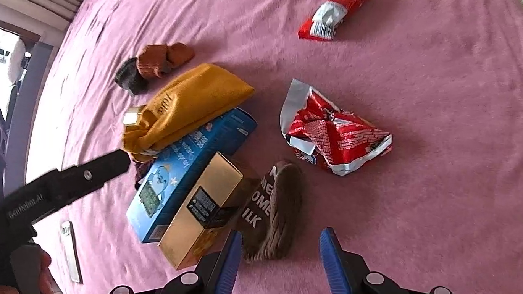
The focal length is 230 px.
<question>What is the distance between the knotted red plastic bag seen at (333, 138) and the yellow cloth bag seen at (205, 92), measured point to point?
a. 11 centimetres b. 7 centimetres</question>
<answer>a</answer>
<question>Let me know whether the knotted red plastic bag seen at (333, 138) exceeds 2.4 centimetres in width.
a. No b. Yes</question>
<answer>b</answer>
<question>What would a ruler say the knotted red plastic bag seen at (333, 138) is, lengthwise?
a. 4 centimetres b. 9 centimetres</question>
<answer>b</answer>
